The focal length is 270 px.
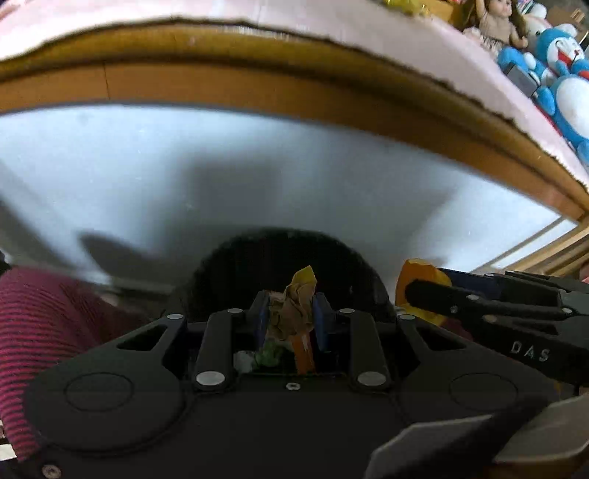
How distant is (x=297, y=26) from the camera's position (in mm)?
110

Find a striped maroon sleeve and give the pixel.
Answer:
(32, 332)

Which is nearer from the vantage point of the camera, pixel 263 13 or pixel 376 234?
pixel 263 13

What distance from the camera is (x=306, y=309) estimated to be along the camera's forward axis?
156 millimetres

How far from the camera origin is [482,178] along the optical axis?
273 mm

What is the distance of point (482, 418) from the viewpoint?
36 mm

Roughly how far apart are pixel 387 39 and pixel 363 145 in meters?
0.111

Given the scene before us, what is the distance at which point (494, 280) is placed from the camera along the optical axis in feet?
0.539

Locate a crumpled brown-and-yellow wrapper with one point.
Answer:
(295, 301)

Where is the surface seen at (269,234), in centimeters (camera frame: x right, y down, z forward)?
(-2.9, 0.3, 35.1)

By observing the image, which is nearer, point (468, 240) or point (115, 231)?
point (115, 231)

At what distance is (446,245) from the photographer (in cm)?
42.3

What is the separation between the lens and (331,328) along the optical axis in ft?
0.316

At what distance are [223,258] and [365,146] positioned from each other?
20.3 centimetres

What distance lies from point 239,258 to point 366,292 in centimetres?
17.7

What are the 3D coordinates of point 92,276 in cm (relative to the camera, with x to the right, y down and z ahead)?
(-45.3, 9.9, 49.8)

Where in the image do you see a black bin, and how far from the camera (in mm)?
(257,258), 360 mm

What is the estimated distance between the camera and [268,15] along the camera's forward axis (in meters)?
0.108

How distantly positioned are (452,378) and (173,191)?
0.295 m

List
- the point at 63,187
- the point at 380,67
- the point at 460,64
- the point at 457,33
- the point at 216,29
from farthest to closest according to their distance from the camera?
the point at 457,33 > the point at 63,187 > the point at 460,64 > the point at 380,67 > the point at 216,29
